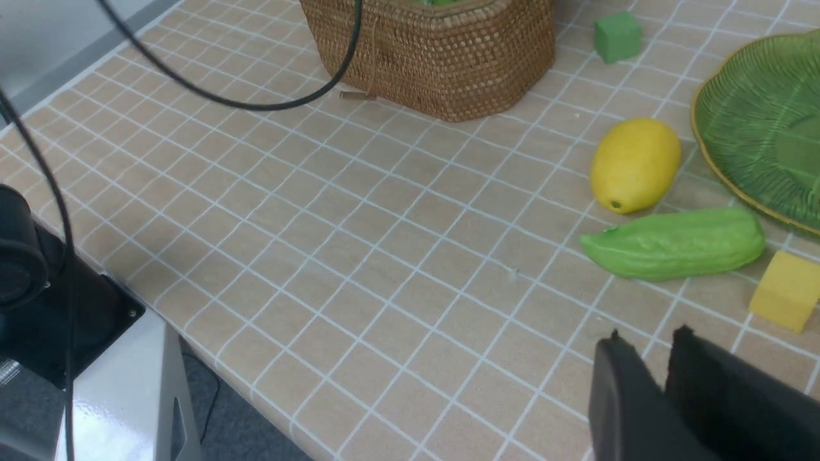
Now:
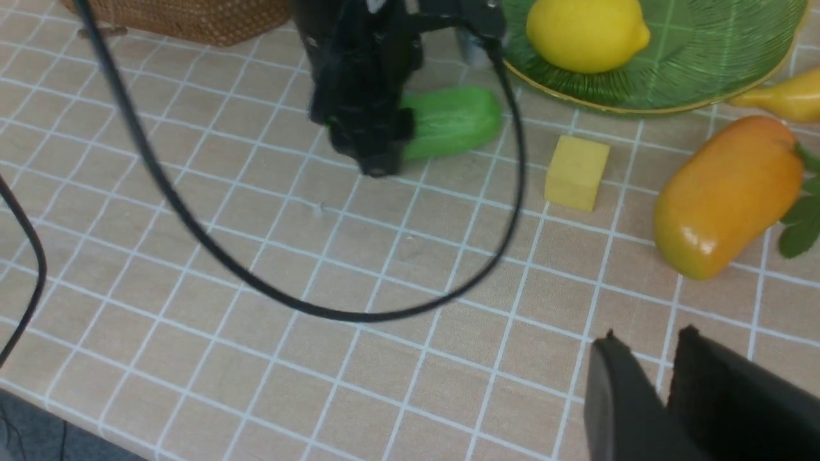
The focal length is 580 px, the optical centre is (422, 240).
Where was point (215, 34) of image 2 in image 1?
[448, 110]
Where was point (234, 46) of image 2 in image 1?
[461, 123]
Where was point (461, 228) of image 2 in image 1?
[654, 321]
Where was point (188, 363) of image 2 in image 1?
[376, 385]
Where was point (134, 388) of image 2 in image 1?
[327, 396]
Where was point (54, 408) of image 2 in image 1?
[256, 396]
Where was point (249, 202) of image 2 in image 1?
[452, 256]
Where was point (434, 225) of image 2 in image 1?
[626, 312]
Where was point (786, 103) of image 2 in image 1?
out of view
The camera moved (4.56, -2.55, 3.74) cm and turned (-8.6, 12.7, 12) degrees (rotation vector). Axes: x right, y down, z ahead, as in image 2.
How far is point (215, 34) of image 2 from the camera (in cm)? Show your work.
In image 1: (448, 110)
Lens distortion: small
Corrected for the turn = (448, 110) rotated by (8.6, -12.7, -12) degrees = (278, 22)
Shift in x = 278 - 215 = 63 px
Pixels from centre = 278 - 422 = -144 px
Depth = (focal length * move right - pixels from centre * move ahead) / shift = (580 * 4.56 - (-144) * 3.74) / 63 = (2644.8 - (-538.56)) / 63 = 3183.36 / 63 = 50.5 cm
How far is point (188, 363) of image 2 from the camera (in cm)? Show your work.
In image 1: (376, 385)
Lens distortion: small
Corrected for the turn = (376, 385) rotated by (8.6, -12.7, -12) degrees = (269, 319)
Shift in x = 269 - 188 = 81 px
Pixels from centre = 269 - 422 = -153 px
Depth = (focal length * move right - pixels from centre * move ahead) / shift = (580 * 4.56 - (-153) * 3.74) / 81 = (2644.8 - (-572.22)) / 81 = 3217.02 / 81 = 39.7 cm
